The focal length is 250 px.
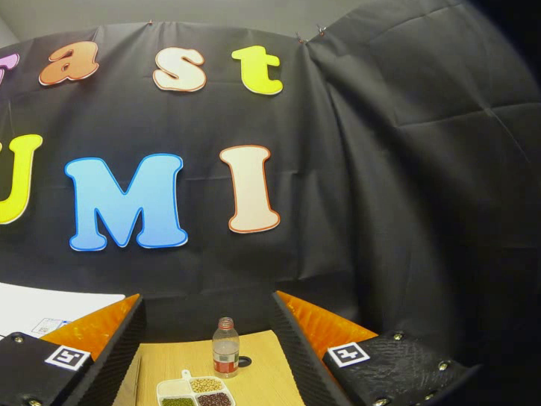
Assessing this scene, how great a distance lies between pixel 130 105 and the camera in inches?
21.97

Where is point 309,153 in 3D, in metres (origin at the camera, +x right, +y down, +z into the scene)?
(0.141, -0.190, 0.807)

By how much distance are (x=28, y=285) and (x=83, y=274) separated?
0.206 m

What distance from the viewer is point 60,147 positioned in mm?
451

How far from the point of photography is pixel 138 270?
1.840 feet

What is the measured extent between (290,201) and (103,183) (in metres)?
0.570

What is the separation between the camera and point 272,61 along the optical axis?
79.6 centimetres

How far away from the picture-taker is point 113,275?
1.720 ft

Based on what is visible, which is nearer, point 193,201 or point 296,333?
point 296,333

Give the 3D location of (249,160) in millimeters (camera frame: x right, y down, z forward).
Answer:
(-62, -151, 729)

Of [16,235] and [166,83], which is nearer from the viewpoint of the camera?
[16,235]

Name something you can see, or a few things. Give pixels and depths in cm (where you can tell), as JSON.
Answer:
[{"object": "small clear bottle", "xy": [225, 348]}, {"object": "microwave", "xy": [24, 308], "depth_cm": 22.3}]

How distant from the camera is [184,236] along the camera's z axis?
0.634 m

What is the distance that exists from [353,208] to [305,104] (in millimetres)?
449

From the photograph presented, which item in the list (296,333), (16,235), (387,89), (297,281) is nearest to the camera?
(296,333)

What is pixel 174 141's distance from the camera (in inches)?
24.80

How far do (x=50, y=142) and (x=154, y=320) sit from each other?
675 mm

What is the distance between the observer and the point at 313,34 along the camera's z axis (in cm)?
85.9
